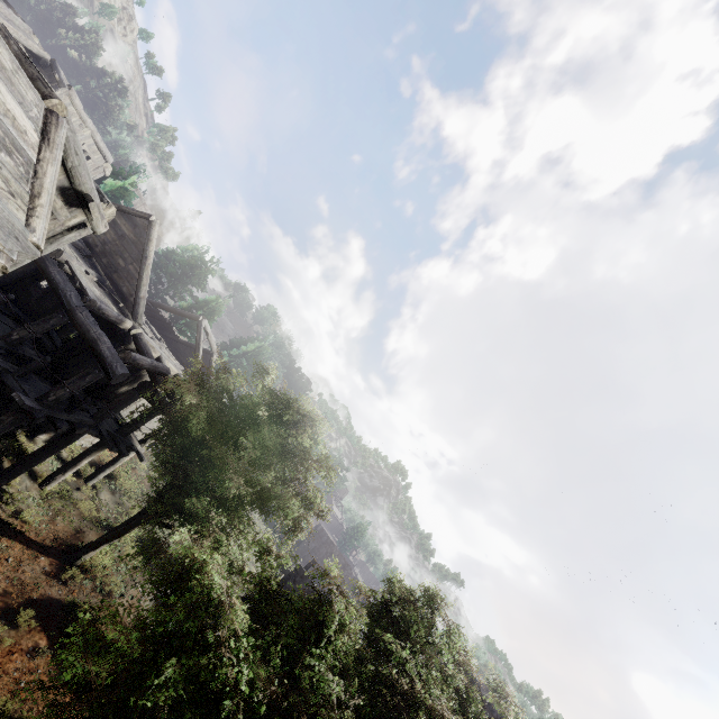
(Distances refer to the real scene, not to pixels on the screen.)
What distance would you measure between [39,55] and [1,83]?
22905 millimetres

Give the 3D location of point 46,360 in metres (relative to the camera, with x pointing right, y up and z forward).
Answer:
(-9.50, -0.02, 10.91)

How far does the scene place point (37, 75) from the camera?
5.83 meters

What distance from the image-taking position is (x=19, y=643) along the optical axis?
916 cm

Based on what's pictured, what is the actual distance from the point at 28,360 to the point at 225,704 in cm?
1247

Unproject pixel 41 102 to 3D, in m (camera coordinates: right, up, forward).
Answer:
(-4.83, 3.89, 5.45)

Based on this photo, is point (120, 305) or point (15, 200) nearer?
point (15, 200)

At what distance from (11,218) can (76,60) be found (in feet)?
263

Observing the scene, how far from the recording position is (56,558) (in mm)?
11742

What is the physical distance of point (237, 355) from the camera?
4347cm

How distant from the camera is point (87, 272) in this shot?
13453mm

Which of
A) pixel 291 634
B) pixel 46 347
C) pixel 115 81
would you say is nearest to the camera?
pixel 291 634

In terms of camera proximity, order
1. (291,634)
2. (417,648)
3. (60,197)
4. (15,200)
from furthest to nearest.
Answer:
(417,648), (60,197), (291,634), (15,200)

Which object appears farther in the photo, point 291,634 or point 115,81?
point 115,81

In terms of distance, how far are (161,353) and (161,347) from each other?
266cm

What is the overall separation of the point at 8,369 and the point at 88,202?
6.89 m

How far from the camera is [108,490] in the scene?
1662cm

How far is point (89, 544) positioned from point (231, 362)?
32906 mm

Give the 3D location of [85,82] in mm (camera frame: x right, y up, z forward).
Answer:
(-44610, 45160, 58625)

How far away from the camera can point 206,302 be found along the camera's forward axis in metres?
34.3

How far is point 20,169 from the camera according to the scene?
4848 mm

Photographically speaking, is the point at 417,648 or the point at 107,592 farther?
the point at 107,592

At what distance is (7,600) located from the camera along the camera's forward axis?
9.73 metres
